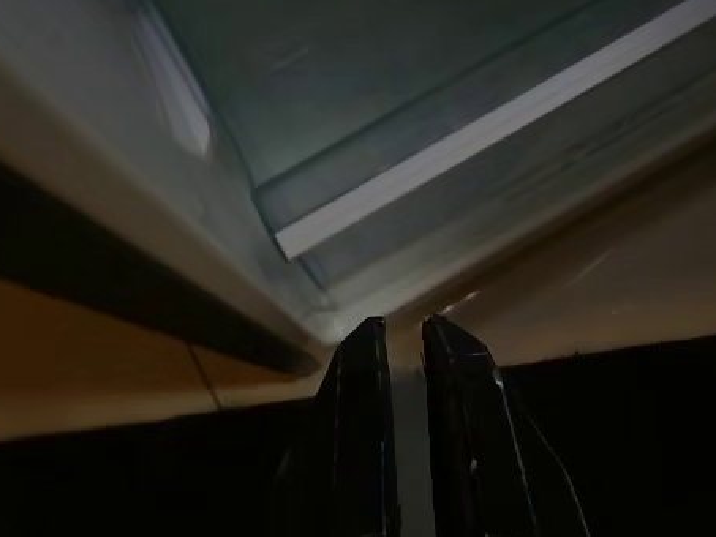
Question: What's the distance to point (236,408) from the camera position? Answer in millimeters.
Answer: Point (236,408) sits about 527 millimeters away.

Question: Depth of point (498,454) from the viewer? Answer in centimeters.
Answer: The depth is 7.4 centimeters.

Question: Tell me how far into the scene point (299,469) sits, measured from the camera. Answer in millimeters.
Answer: Its depth is about 78 millimeters.

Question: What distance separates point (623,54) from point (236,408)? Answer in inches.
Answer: About 15.8 inches, straight-line.

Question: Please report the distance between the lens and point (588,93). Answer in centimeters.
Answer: It's about 24.6 centimeters away.

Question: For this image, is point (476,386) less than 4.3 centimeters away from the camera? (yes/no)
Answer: No.

